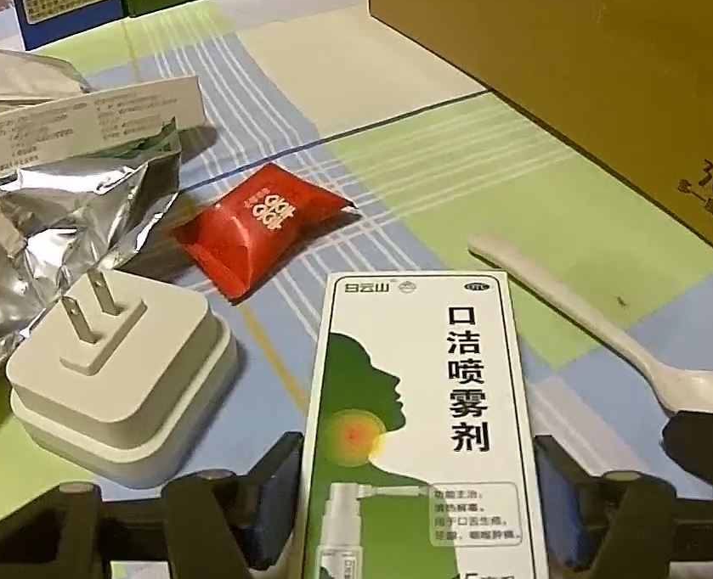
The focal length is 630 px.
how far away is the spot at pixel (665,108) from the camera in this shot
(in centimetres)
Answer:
23.1 centimetres
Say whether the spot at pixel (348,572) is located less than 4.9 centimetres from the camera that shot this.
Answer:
no
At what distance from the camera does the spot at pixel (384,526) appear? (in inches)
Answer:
5.0 inches
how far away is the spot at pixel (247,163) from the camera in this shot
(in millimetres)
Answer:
300 millimetres
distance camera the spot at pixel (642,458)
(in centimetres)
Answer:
17.1 centimetres
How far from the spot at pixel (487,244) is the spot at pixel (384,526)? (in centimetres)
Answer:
13.9 centimetres
